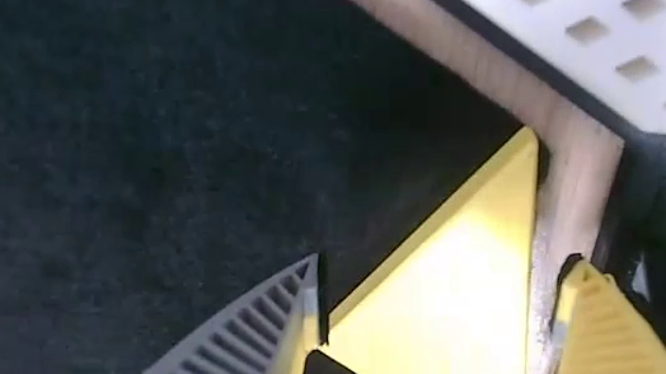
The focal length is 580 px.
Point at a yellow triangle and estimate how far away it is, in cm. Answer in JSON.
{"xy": [432, 328], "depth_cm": 13.6}
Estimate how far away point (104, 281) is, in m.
0.135
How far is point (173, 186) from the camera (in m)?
0.122
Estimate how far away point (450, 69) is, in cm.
11.0
